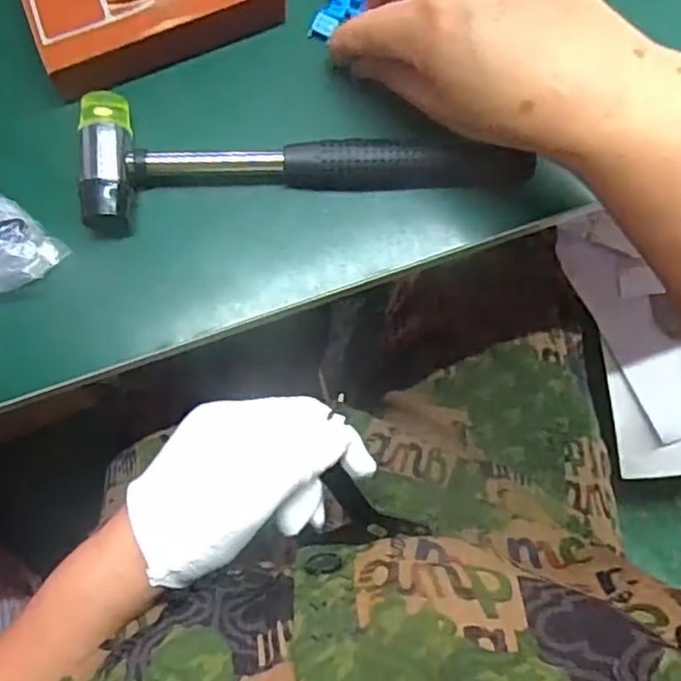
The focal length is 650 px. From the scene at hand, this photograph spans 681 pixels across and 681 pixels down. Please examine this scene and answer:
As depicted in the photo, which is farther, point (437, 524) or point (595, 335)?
point (595, 335)

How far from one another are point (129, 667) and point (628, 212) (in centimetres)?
28.4

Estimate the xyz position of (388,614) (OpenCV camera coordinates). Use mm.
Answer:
(18, 110, 264)

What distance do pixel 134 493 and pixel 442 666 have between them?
159 mm

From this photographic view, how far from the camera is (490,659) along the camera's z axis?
247 millimetres

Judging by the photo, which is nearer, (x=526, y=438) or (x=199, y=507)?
(x=199, y=507)

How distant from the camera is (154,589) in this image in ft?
0.979

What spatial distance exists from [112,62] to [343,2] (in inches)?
5.46

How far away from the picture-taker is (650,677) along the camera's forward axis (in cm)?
22.5

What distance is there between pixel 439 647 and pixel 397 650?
0.62 inches

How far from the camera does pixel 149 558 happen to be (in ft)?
0.954

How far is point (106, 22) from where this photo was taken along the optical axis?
348mm

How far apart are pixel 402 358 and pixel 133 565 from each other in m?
0.378

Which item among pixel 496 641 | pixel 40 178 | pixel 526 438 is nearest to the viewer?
pixel 496 641

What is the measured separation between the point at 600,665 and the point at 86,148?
330mm

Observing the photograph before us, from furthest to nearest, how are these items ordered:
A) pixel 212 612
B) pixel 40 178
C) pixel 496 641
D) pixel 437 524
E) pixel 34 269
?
1. pixel 40 178
2. pixel 437 524
3. pixel 34 269
4. pixel 212 612
5. pixel 496 641

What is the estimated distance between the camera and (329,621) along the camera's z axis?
0.267m

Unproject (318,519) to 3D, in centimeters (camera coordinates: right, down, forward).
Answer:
(-1.4, 9.6, 34.8)

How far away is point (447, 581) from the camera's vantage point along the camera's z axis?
0.941 feet

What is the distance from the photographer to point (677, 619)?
0.291m

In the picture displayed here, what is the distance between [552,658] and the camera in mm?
247

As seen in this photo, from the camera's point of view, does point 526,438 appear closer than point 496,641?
No

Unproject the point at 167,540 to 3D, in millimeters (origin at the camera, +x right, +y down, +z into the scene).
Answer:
(-81, 93, 293)
